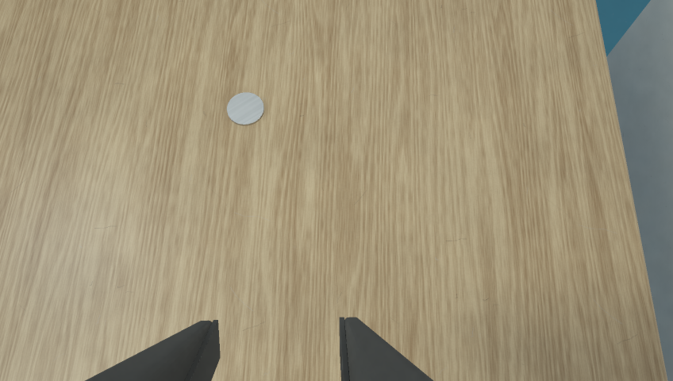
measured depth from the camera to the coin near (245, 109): 30.5 cm
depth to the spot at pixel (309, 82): 31.5 cm
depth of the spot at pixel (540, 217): 28.6 cm
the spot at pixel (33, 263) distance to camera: 27.1 cm
